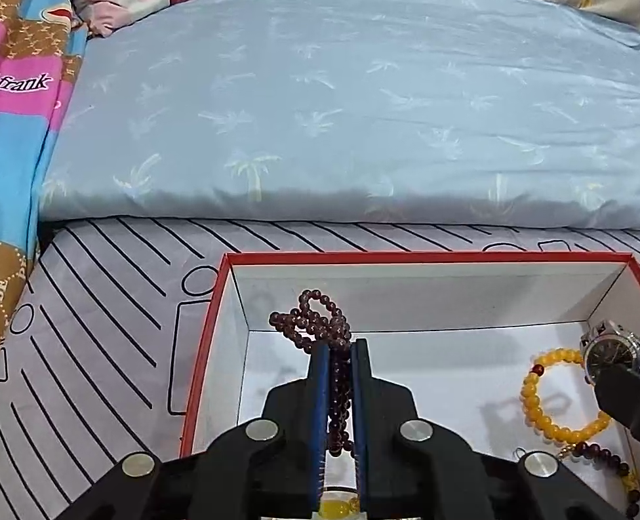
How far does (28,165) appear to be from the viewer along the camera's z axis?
0.28m

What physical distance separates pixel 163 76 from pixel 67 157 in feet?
0.54

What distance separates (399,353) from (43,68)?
0.47 m

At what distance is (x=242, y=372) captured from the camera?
21.3 centimetres

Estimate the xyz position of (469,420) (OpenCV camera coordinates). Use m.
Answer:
(0.078, 0.085, 0.190)

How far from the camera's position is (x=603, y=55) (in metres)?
0.60

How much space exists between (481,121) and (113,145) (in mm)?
330

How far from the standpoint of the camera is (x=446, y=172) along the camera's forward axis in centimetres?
28.1

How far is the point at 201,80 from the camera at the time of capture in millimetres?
387

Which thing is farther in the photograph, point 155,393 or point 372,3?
point 372,3

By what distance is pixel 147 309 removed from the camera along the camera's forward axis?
24.0 cm

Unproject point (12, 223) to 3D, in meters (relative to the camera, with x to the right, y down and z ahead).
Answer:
(-0.248, -0.026, 0.254)

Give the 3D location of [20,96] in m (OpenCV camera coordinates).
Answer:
(-0.319, -0.168, 0.313)

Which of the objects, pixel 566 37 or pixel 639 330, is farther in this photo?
pixel 566 37

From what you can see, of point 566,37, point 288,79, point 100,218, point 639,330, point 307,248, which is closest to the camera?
point 639,330

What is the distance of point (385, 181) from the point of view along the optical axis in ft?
0.89

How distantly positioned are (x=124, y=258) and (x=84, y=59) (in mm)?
424

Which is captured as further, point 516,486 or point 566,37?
point 566,37

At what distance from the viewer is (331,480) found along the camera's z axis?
0.17 meters

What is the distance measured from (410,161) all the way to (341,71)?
178mm

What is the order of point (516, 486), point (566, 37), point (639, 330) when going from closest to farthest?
point (516, 486), point (639, 330), point (566, 37)

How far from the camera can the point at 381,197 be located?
0.27 meters

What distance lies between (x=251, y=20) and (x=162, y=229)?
1.452 ft
